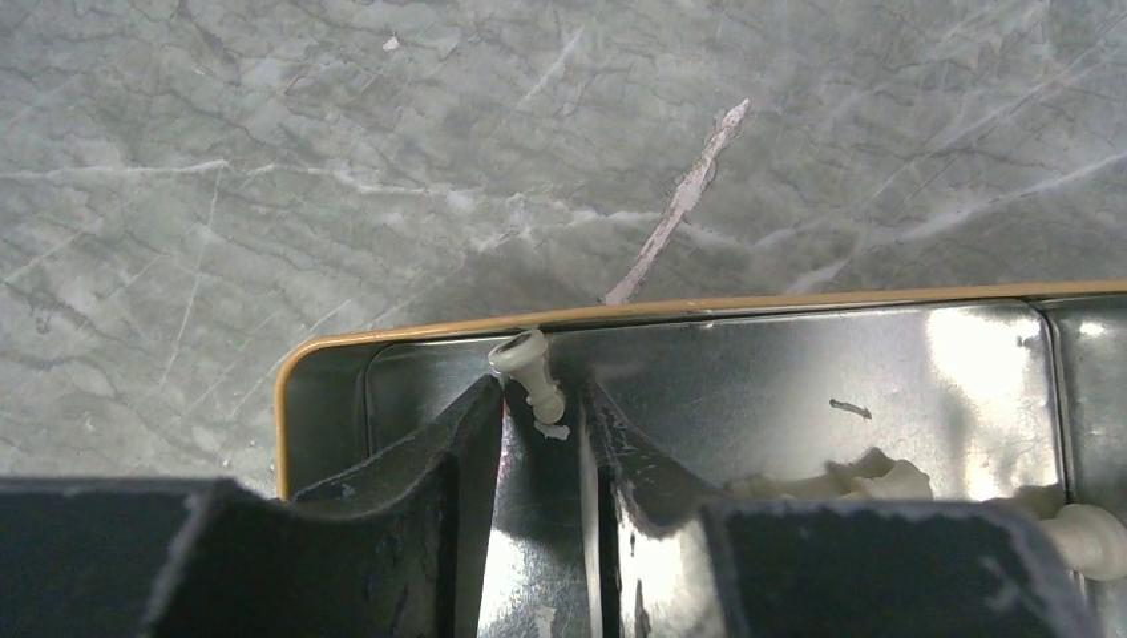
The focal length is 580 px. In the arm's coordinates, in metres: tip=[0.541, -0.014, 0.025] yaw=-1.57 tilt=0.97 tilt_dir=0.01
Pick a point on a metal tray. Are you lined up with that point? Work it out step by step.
Metal tray: at (984, 378)
Going straight down, the gripper lands at: (538, 390)
Error right in the image ≈ 0.120 m
Error up in the image ≈ 0.004 m
Image right, in the arm's axes = (cos(yaw), sin(yaw)) = (cos(-1.57), sin(-1.57)) = (0.001, -1.000)
Image up, in the arm's axes = (-sin(yaw), cos(yaw)) = (1.000, 0.001)
Move = error right × image right + error up × image up = 0.120 × (0.001, -1.000) + 0.004 × (1.000, 0.001) = (0.004, -0.120) m
New position = tip + move = (0.541, -0.014) + (0.004, -0.120) = (0.545, -0.134) m
Distance to move = √(0.004² + (-0.120)²) = 0.120 m
Lined up (within 0.02 m)? 0.120 ≥ 0.02, so no
